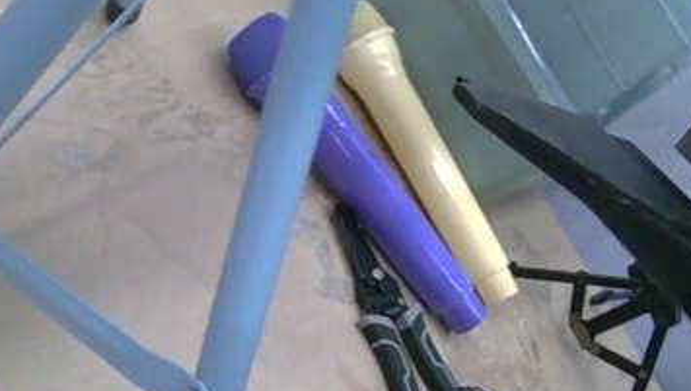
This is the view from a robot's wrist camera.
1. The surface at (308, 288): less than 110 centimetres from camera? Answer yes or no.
yes
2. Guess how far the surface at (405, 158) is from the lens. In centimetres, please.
approximately 59.2 centimetres
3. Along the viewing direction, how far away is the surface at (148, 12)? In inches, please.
approximately 19.5 inches
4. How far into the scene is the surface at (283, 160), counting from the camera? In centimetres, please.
approximately 19.0 centimetres
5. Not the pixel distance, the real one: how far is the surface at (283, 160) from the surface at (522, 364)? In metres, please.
approximately 0.451 metres
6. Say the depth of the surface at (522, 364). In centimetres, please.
approximately 59.9 centimetres
